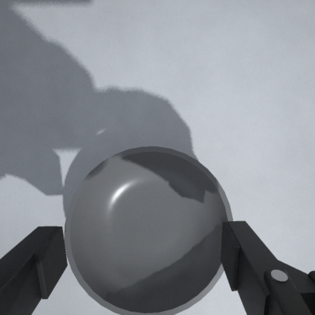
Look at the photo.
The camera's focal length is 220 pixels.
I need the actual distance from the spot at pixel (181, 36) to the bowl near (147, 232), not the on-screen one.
~13.5 cm
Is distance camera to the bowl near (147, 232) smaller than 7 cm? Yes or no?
No
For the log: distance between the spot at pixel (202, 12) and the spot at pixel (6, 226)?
Roughly 19.4 cm.
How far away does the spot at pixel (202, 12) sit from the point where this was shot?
The spot at pixel (202, 12) sits about 15.6 cm away.
